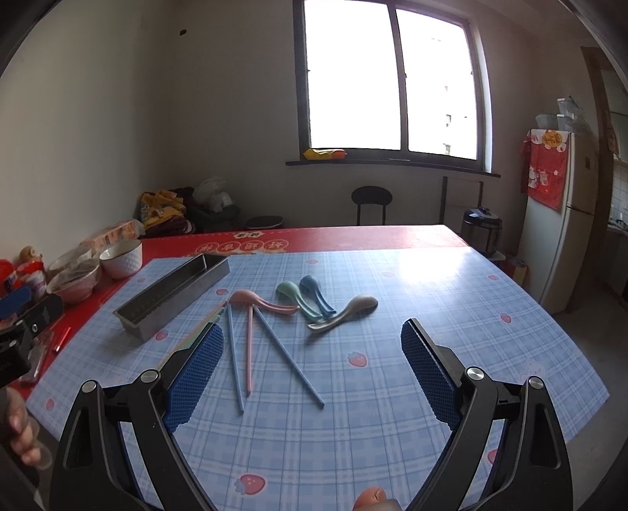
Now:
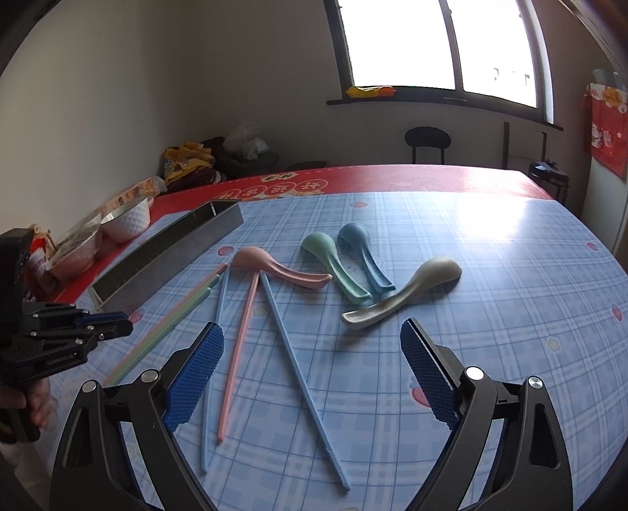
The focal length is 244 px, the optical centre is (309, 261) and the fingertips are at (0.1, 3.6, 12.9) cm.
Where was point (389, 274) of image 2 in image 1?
[333, 305]
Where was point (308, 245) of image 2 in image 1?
[281, 289]
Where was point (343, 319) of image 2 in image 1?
[308, 327]
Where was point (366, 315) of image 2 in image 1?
[321, 325]
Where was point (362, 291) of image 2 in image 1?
[317, 314]
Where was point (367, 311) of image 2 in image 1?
[321, 324]
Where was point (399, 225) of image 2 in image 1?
[340, 276]
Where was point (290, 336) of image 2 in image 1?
[278, 338]
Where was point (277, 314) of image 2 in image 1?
[269, 328]
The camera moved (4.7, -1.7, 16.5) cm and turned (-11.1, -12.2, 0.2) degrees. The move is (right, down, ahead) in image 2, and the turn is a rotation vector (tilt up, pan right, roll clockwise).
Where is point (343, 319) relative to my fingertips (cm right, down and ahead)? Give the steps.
Match in image 1: (308, 327)
Lens distortion: small
Without the rotation = (308, 327) rotated by (11.1, 12.2, -0.2) degrees = (360, 279)
Shift in y = 279 − 319 = -40 px
Pixels from centre = 279 − 261 = 18 px
Depth = (focal length × move down − pixels from centre × move ahead) / shift = (244 × (-1.7) − 18 × 16.5) / (-40) = (-414.8 − 297) / (-40) = -711.8 / (-40) = 17.8 cm
Right of the camera ≈ 2.5 cm
Down from the camera ≈ 4.4 cm
From the fingertips = (right, down, depth) − fingertips = (2.5, 4.4, 17.8) − (0.1, 3.6, 12.9) = (2.4, 0.8, 4.9) cm
Between the fingers? no
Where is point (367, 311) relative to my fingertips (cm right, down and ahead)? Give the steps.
Match in image 1: (321, 324)
Lens distortion: too large to triangulate
Depth ≈ 19.5 cm
Right of the camera ≈ 4.9 cm
Down from the camera ≈ 4.1 cm
From the fingertips = (right, down, depth) − fingertips = (4.9, 4.1, 19.5) − (0.1, 3.6, 12.9) = (4.8, 0.5, 6.6) cm
Between the fingers? no
